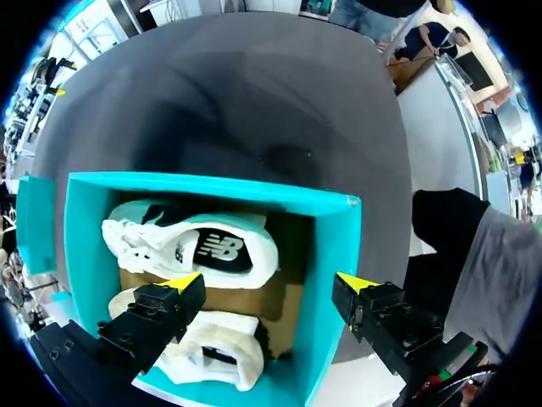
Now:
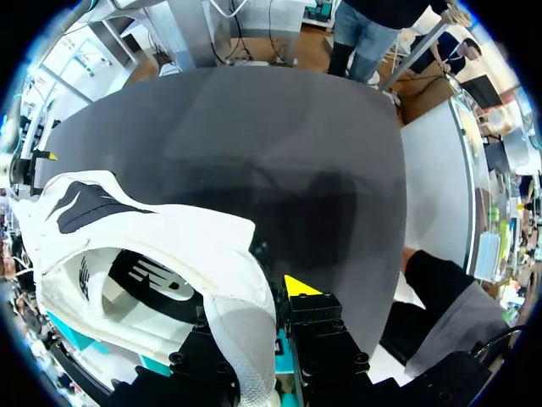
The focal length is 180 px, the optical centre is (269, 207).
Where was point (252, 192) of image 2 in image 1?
[246, 64]
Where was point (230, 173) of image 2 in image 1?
[228, 55]
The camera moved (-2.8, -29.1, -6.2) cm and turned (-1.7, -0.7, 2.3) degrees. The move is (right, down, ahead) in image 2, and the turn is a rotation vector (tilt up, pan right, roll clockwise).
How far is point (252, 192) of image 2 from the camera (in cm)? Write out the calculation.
Same point in image 1: (246, 64)
Lens distortion: too large to triangulate
Estimated depth ≈ 35.3 cm
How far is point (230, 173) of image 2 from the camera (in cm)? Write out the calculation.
Same point in image 1: (228, 55)
Lens distortion: too large to triangulate
Estimated depth ≈ 35.2 cm
